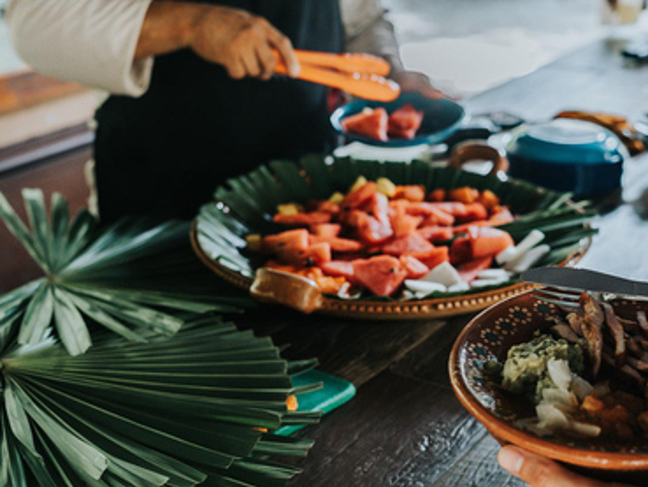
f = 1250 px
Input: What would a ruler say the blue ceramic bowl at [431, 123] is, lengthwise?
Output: around 0.18 metres
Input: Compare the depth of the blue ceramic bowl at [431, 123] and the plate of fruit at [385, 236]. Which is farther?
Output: the blue ceramic bowl
